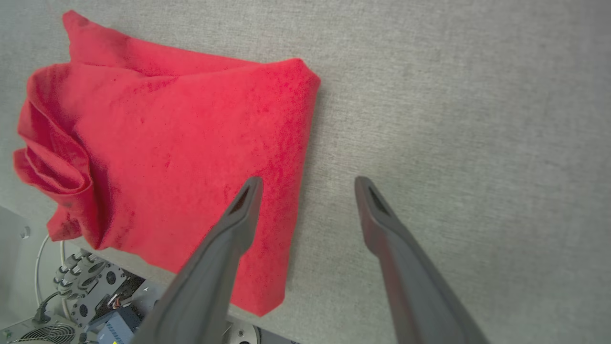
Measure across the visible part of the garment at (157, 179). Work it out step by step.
Physical size ≈ 16.1 cm
Endpoints: (141, 258), (185, 50)
Apparent size = √((185 - 141)² + (258 - 50)²) = 213 px
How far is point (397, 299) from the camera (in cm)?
6.6
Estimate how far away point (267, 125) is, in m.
0.137
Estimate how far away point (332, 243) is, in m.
0.157
